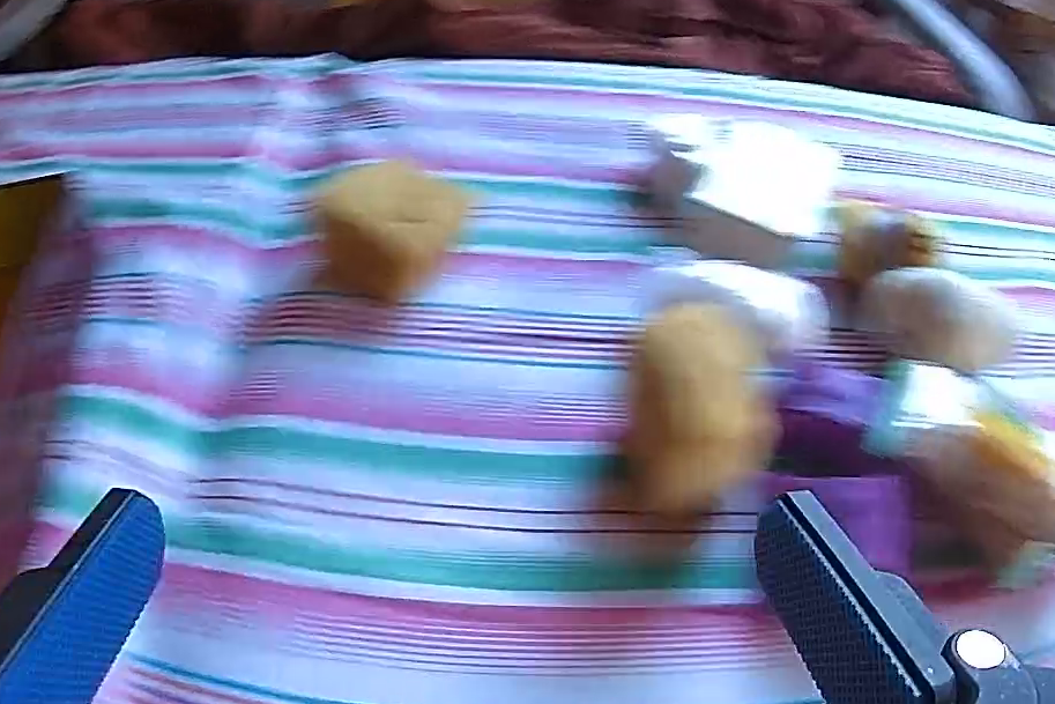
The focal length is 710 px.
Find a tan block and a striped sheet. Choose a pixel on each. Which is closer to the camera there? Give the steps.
Tan block: at (386, 223), depth ≈ 31.0 cm
Striped sheet: at (403, 691), depth ≈ 19.2 cm
Depths: 19.2 < 31.0
Closer to the camera: striped sheet
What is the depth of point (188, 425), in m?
0.276
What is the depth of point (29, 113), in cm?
49.1
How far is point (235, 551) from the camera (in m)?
0.230
